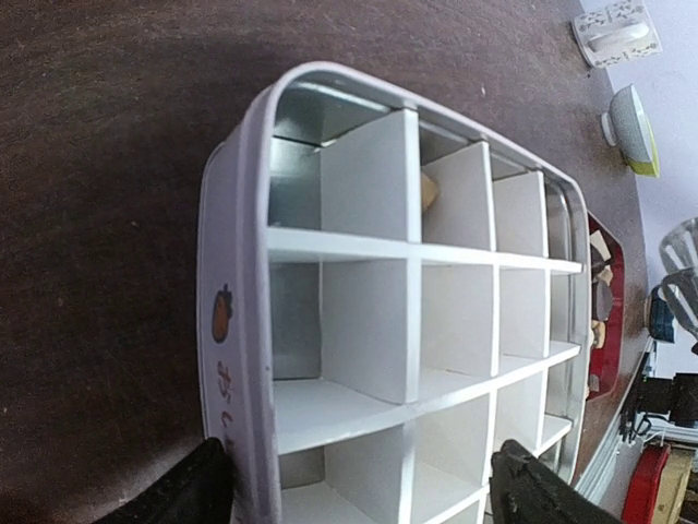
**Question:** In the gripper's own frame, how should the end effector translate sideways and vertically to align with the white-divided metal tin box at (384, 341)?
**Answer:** Right 6 mm and up 24 mm

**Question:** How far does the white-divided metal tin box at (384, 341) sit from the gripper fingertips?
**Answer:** Approximately 36 mm

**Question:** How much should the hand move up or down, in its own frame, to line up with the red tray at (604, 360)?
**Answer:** Down 148 mm

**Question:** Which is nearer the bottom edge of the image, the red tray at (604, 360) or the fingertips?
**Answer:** The fingertips

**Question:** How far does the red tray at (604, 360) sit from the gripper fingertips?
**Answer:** Approximately 382 mm

